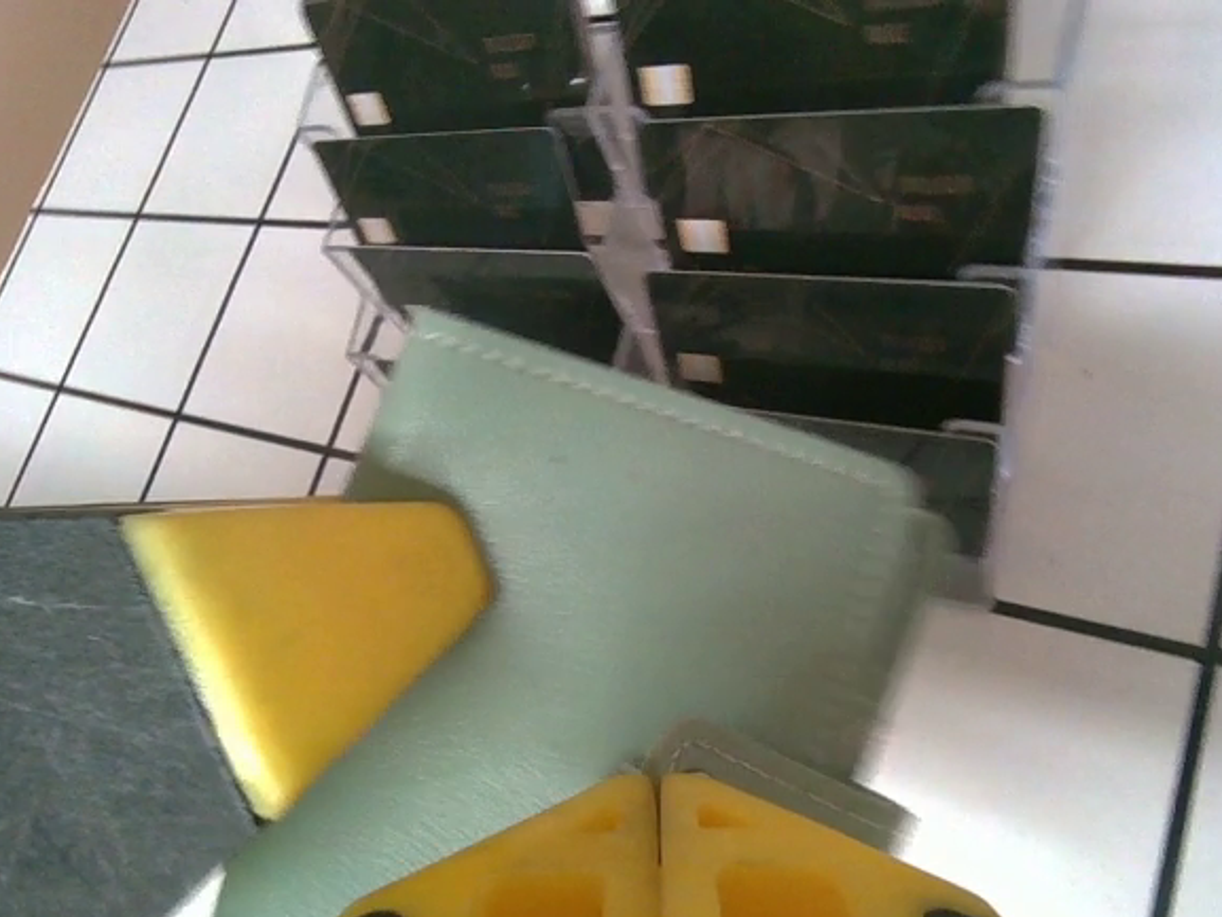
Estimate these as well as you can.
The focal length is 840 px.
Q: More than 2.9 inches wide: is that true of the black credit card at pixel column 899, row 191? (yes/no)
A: no
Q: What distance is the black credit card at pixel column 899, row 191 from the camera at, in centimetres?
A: I'd estimate 17.2 centimetres.
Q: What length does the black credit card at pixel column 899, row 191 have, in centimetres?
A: Looks like 8.2 centimetres.
